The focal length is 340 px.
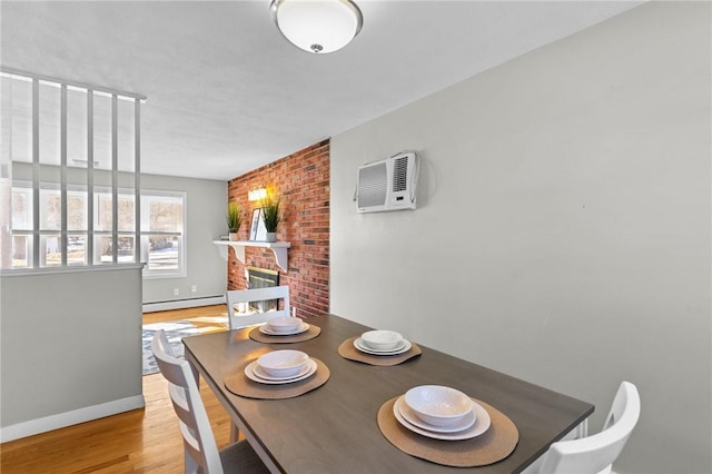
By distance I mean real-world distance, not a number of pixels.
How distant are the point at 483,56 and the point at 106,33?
1.92 m

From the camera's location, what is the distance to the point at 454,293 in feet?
7.08

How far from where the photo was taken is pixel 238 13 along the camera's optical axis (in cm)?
147

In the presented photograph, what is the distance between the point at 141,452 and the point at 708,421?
2643mm

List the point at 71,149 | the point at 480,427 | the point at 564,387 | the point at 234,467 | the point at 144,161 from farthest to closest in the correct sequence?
the point at 144,161 → the point at 71,149 → the point at 564,387 → the point at 234,467 → the point at 480,427

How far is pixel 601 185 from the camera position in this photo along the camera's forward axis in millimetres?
1528

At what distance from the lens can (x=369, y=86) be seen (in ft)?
7.20

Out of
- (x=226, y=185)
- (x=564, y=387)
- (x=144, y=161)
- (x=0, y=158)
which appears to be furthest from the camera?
(x=226, y=185)

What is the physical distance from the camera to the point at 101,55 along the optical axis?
183 cm

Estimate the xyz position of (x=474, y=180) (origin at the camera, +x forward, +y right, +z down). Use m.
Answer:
(2.05, 0.72, -0.34)

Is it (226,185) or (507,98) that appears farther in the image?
(226,185)

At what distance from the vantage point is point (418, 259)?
2400 mm

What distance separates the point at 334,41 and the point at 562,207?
133 cm

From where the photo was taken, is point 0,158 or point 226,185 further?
point 226,185

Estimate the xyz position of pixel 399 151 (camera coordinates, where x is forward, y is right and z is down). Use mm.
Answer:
(2549, 333, -645)

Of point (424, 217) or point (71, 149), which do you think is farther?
point (71, 149)

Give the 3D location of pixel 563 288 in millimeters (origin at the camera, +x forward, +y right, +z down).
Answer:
(1653, 1020, 254)

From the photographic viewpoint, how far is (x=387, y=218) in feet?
8.75

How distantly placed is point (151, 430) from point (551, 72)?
3.07 m

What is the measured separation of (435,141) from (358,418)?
185cm

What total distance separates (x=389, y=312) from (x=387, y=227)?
67 centimetres

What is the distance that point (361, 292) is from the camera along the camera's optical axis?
2.94m

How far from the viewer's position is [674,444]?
133 cm
